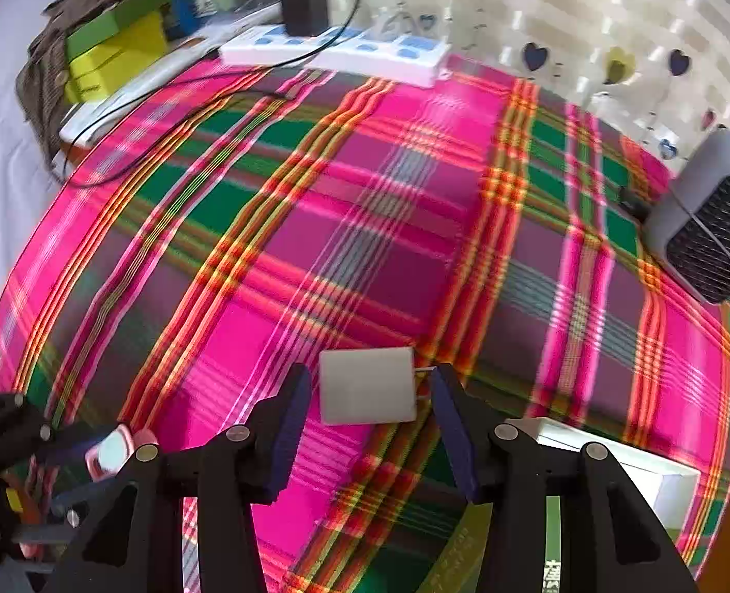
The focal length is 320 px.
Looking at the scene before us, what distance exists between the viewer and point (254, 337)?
155 millimetres

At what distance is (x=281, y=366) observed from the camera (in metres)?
0.150

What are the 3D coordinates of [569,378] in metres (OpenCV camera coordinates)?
(0.112, 0.046, 0.145)

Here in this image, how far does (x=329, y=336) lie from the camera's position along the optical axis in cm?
15.6

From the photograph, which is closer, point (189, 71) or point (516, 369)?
point (516, 369)

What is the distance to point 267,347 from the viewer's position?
154 mm

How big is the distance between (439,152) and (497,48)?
0.307 meters

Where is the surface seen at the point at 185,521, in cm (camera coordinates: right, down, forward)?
(-9.4, 11.8, 11.6)

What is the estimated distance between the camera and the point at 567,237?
0.179 metres

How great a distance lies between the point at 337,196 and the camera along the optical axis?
0.619ft

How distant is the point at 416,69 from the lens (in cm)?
22.7

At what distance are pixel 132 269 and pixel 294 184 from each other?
0.412ft

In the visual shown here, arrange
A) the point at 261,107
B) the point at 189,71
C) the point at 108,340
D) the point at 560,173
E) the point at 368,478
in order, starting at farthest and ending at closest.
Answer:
the point at 189,71
the point at 261,107
the point at 560,173
the point at 108,340
the point at 368,478

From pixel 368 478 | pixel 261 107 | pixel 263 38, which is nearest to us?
pixel 368 478

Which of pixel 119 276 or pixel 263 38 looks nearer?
pixel 119 276

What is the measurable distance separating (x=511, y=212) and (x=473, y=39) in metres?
0.363

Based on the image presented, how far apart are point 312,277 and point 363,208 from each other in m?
0.053

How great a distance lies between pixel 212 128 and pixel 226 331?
0.184 meters

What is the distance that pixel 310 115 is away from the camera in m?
0.223

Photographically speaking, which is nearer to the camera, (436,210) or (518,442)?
(518,442)

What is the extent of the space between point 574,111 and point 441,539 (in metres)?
0.392

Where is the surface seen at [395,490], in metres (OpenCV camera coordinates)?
(0.014, 0.090, 0.127)

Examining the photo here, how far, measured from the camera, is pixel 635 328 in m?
0.154
